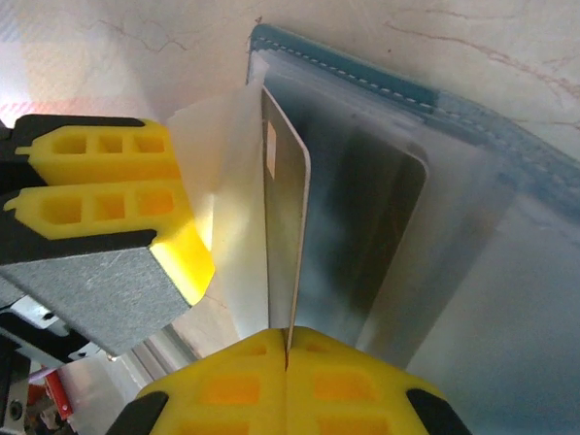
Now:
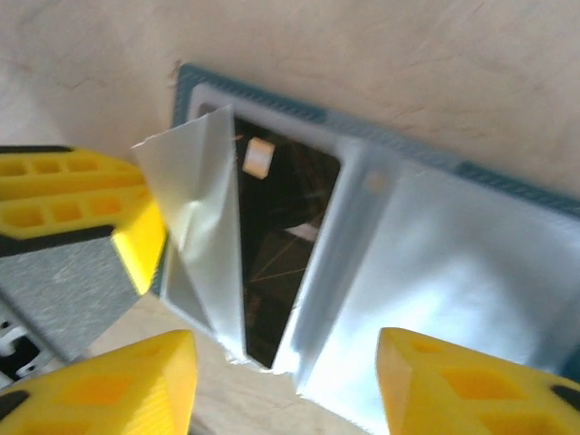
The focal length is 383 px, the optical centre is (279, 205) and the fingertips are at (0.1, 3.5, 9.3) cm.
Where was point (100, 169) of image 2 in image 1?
[165, 151]
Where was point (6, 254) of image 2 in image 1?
[28, 259]
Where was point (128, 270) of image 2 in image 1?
[173, 281]
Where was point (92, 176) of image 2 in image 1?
[153, 159]
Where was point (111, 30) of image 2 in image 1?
out of view
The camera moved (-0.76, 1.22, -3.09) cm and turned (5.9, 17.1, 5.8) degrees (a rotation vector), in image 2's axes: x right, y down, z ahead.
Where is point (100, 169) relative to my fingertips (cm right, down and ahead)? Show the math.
In image 1: (165, 151)
Lens distortion: small
Without the rotation = (165, 151) rotated by (-5.9, -17.1, -5.8) degrees = (22, 206)
Parallax in x = 22 − 100 = -78 px
Pixels from centre = 22 − 279 = -257 px
Depth = (focal length × move right − pixels from centre × move ahead) ÷ parallax = (383 × (-0.76) − (-257) × (-3.09)) ÷ (-78) = (-291.08 − 794.13) ÷ (-78) = -1085.21 ÷ (-78) = 13.9 cm
Right of the camera = (x − centre x) × depth ÷ focal length = (100 − 279) × 13.9 ÷ 383 = -6.5 cm
Down from the camera = (y − centre y) × depth ÷ focal length = (169 − 205) × 13.9 ÷ 383 = -1.3 cm
From the fingertips = (right, down, depth) − fingertips = (-6.5, -1.3, 13.9) − (0.1, 3.5, 9.3) = (-6.6, -4.8, 4.6) cm
If I closed now, would that point be between the fingertips? no
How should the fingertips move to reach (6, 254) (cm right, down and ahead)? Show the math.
In image 1: (28, 259)
Lens distortion: small
Without the rotation = (28, 259) rotated by (-5.9, -17.1, -5.8) degrees = (-182, 365)
Parallax in x = -182 − 6 = -188 px
Pixels from centre = -182 − 279 = -461 px
Depth = (focal length × move right − pixels from centre × move ahead) ÷ parallax = (383 × (-0.76) − (-461) × (-3.09)) ÷ (-188) = (-291.08 − 1424.49) ÷ (-188) = -1715.57 ÷ (-188) = 9.1 cm
Right of the camera = (x − centre x) × depth ÷ focal length = (6 − 279) × 9.1 ÷ 383 = -6.5 cm
Down from the camera = (y − centre y) × depth ÷ focal length = (254 − 205) × 9.1 ÷ 383 = 1.2 cm
From the fingertips = (right, down, depth) − fingertips = (-6.5, 1.2, 9.1) − (0.1, 3.5, 9.3) = (-6.6, -2.3, -0.2) cm
If I closed now, would that point be between the fingertips? no
